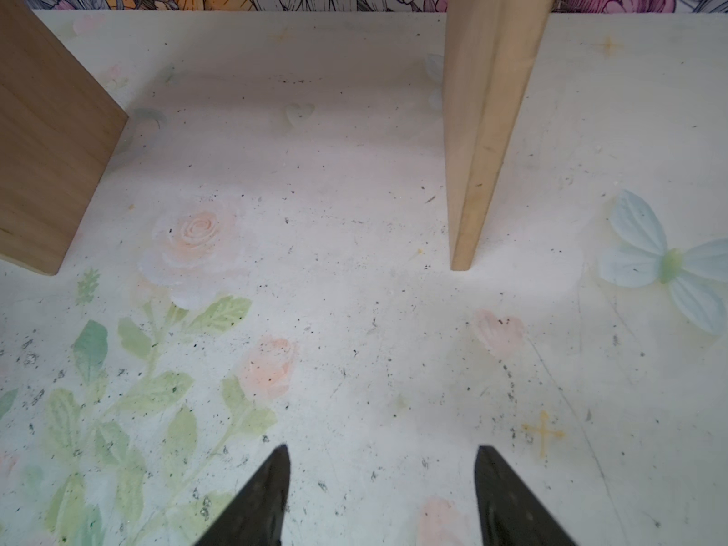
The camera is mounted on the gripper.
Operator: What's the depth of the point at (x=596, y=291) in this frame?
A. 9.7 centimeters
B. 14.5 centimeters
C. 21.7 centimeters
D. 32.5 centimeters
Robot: C
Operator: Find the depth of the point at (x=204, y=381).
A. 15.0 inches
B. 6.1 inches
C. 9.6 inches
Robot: C
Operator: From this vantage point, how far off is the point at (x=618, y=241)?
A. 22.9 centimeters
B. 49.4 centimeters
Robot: A
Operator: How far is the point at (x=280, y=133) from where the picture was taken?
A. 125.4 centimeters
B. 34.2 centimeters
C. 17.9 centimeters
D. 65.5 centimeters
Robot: B
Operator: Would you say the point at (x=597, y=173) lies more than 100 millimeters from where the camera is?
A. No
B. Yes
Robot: B
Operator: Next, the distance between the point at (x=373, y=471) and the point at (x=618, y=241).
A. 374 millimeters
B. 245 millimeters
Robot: B
